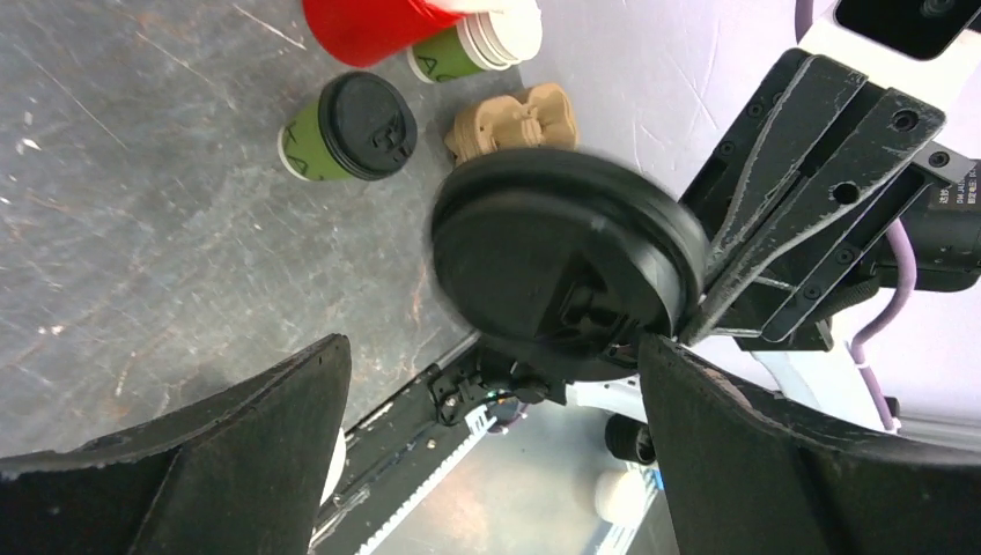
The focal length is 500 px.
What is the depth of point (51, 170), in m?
0.35
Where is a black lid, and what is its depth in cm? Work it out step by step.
Position in the image: (369, 130)
Endpoints: (340, 76), (392, 172)
Apparent size = sqrt((392 - 340)^2 + (172 - 76)^2) = 109 px
True size ≈ 8.5 cm
Distance from the camera = focal length * true size / apparent size = 500 * 8.5 / 109 = 39.0 cm
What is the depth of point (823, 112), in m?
0.18
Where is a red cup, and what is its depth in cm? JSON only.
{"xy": [366, 29], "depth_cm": 47.0}
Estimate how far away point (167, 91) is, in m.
0.40
